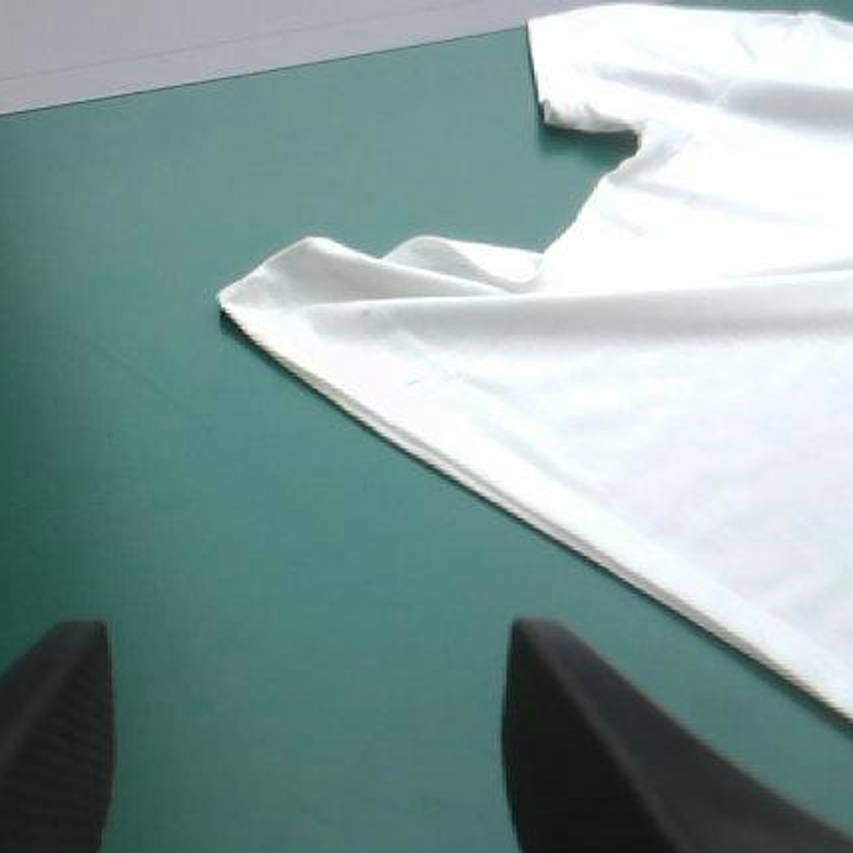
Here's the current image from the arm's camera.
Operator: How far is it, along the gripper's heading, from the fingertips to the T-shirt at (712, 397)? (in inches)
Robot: 13.5 in.
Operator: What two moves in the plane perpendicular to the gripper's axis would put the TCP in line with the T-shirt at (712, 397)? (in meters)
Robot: The gripper should go 0.196 m to the right and 0.081 m down.
